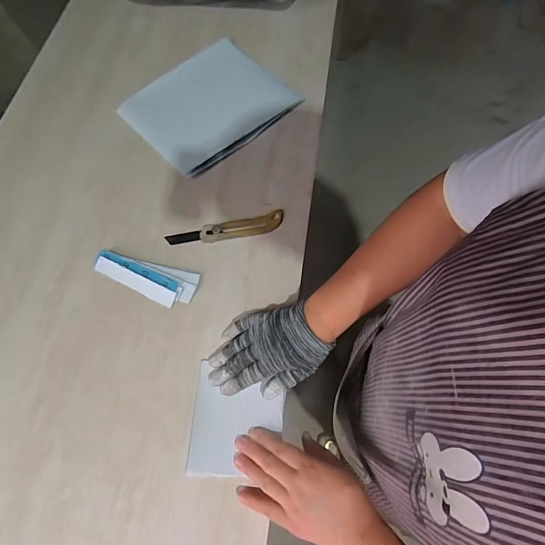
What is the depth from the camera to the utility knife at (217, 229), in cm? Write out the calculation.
Edge pixels: (169, 244), (283, 219)
Physical size across the line of sight ≈ 18.5 cm
Apparent size = √((283 - 169)² + (244 - 219)²) = 117 px
Focal length ≈ 370 px
Distance from the camera = focal length · physical size / apparent size = 370 · 18.5 / 117 = 58.5 cm
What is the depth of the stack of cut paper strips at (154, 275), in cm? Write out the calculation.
Edge pixels: (94, 267), (195, 293)
Physical size across the line of sight ≈ 15.5 cm
Apparent size = √((195 - 94)² + (293 - 267)²) = 104 px
Distance from the camera = focal length · physical size / apparent size = 370 · 15.5 / 104 = 55.1 cm
